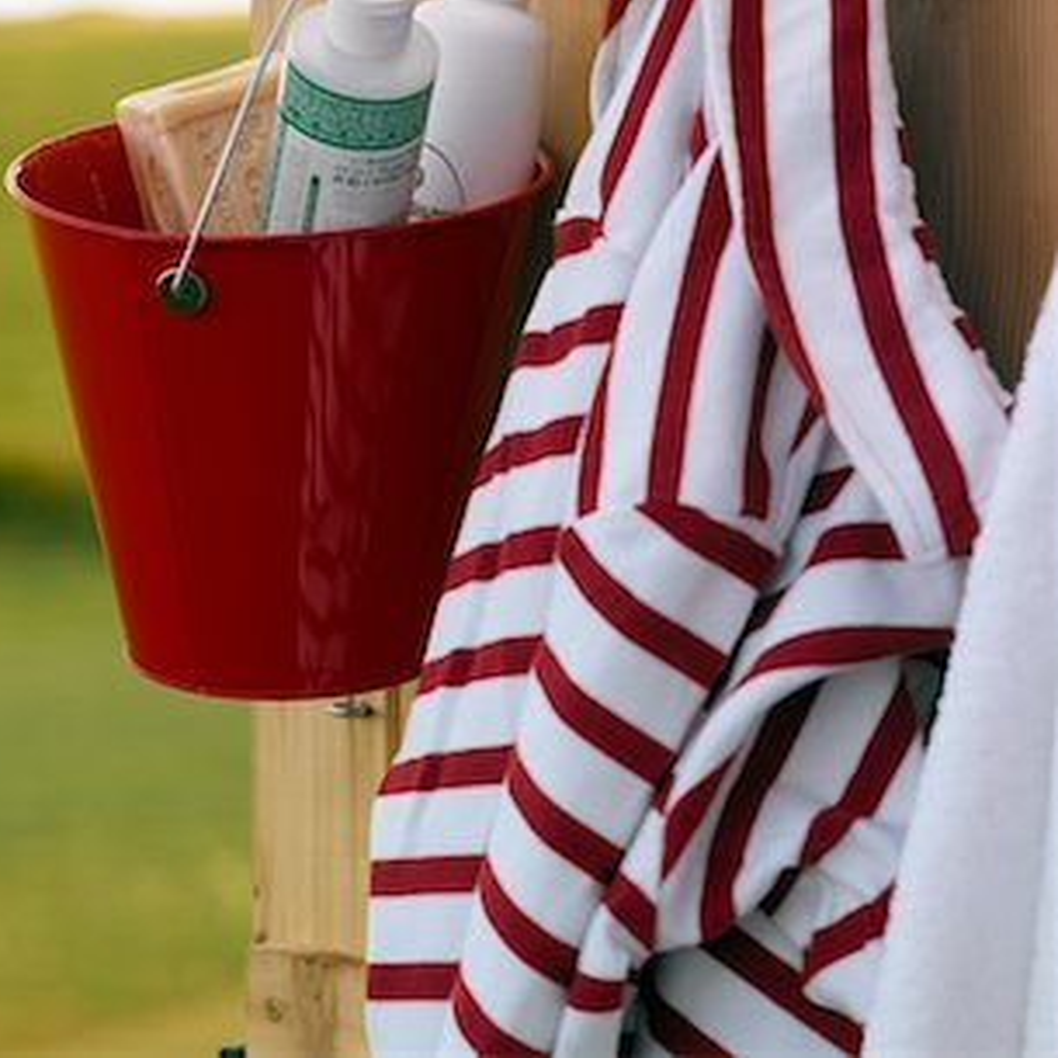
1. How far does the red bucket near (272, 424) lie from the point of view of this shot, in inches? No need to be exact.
Around 57 inches.
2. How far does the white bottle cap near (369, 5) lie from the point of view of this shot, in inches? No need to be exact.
Around 55 inches.
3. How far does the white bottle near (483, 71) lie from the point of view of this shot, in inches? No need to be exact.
Around 58 inches.
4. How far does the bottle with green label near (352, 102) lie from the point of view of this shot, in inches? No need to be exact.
Around 56 inches.
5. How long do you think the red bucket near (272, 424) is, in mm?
230 millimeters, roughly.
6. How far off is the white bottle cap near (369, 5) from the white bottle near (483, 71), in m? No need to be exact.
Somewhere around 0.08 meters.
